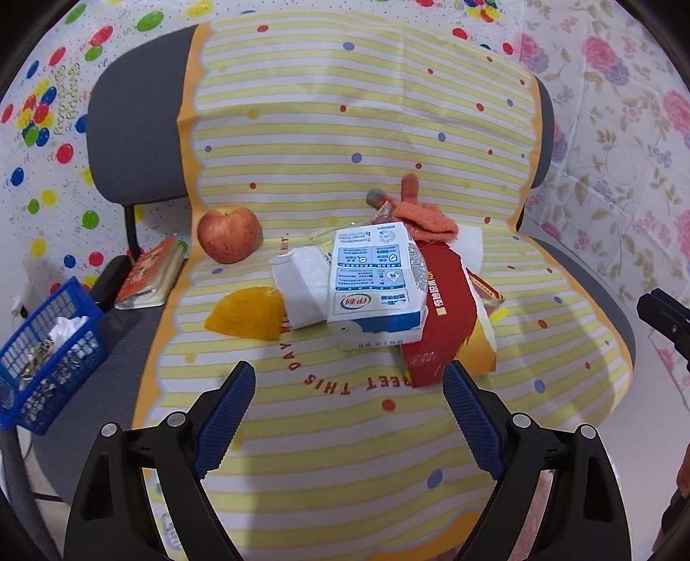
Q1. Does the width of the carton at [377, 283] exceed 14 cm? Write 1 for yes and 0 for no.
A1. 0

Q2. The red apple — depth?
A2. 27.8 cm.

